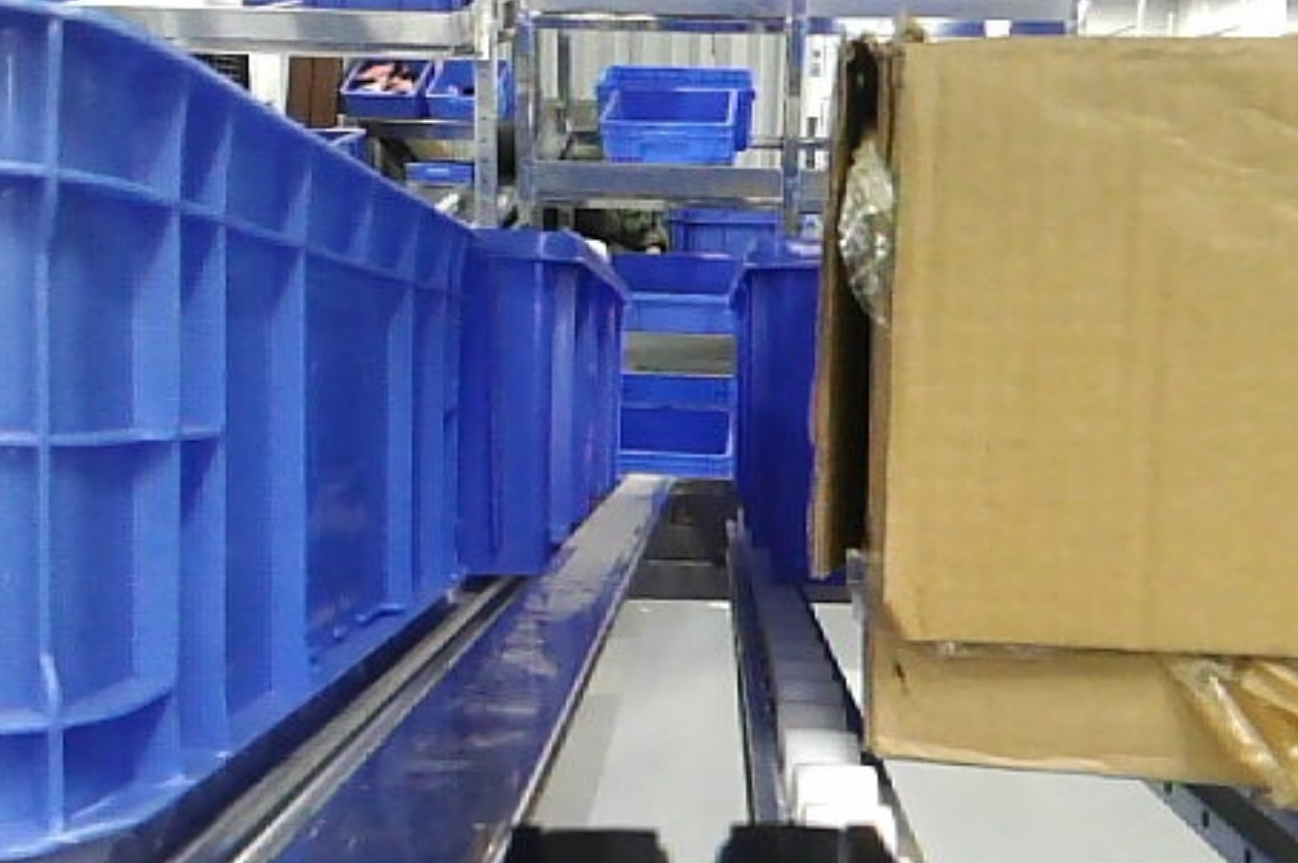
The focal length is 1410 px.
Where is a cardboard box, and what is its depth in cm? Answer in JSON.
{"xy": [1236, 332], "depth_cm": 35.8}
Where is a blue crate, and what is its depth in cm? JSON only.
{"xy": [92, 421], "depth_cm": 28.4}
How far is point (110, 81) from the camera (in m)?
0.271
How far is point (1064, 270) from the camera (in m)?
0.363
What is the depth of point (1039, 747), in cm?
38.3
